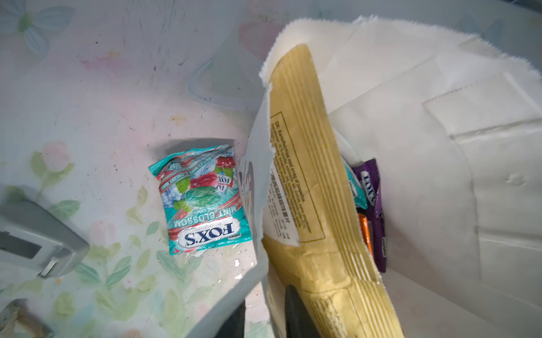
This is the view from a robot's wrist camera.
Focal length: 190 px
If this photo were mirrored horizontally, which would appear on the left, the purple packet at (365, 171) or the teal packet at (198, 189)? the purple packet
Which one, the purple packet at (365, 171) or the teal packet at (198, 189), is not the rightmost of the two? the teal packet
